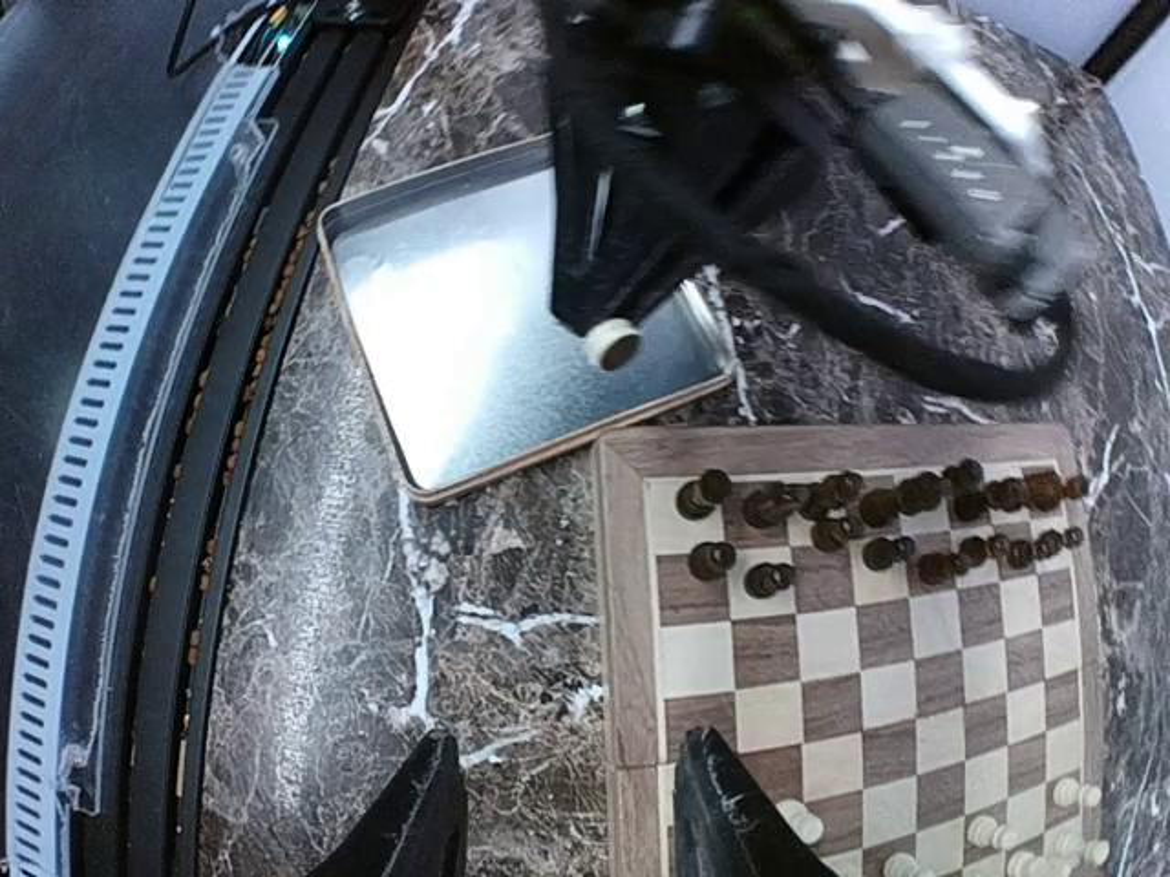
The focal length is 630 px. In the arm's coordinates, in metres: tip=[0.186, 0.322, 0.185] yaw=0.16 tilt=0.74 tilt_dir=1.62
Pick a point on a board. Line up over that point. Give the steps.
Board: pixel (907, 707)
Where the gripper would land: (528, 673)
Error right in the image: about 0.172 m
Error up in the image: about -0.026 m
Image right, in the arm's axes = (cos(yaw), sin(yaw)) = (cos(0.16), sin(0.16)) = (0.987, 0.159)
Image up, in the arm's axes = (-sin(yaw), cos(yaw)) = (-0.159, 0.987)
Move = error right * image right + error up * image up = 0.172 * (0.987, 0.159) + (-0.026) * (-0.159, 0.987) = (0.174, 0.002) m
Goal = tip + move = (0.186, 0.322) + (0.174, 0.002) = (0.360, 0.324) m
Length of the move = sqrt(0.174^2 + 0.002^2) = 0.174 m
Lined up before moving (within 0.02 m)? 0.174 >= 0.02, so no
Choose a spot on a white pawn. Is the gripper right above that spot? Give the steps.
White pawn: pixel (984, 832)
Where the gripper would land: (528, 673)
Error right in the image: about 0.218 m
Error up in the image: about -0.098 m
Image right, in the arm's axes = (cos(yaw), sin(yaw)) = (cos(0.16), sin(0.16)) = (0.987, 0.159)
Image up, in the arm's axes = (-sin(yaw), cos(yaw)) = (-0.159, 0.987)
Move = error right * image right + error up * image up = 0.218 * (0.987, 0.159) + (-0.098) * (-0.159, 0.987) = (0.231, -0.062) m
Goal = tip + move = (0.186, 0.322) + (0.231, -0.062) = (0.417, 0.260) m
Length of the move = sqrt(0.231^2 + (-0.062)^2) = 0.239 m
Lined up (within 0.02 m)? 0.239 >= 0.02, so no
